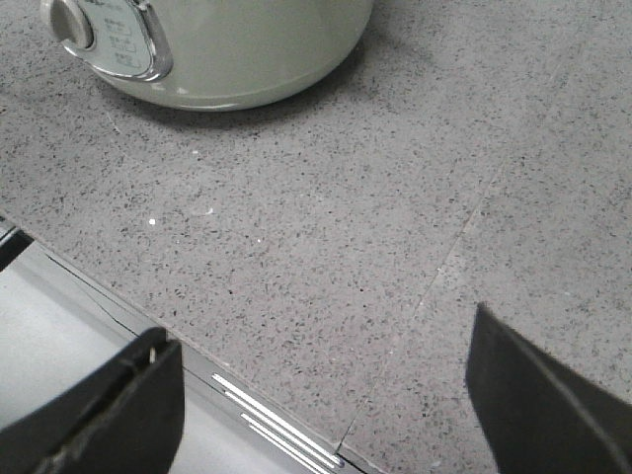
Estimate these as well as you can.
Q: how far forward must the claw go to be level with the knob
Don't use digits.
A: twenty-two centimetres
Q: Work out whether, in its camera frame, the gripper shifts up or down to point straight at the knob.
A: up
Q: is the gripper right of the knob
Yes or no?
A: yes
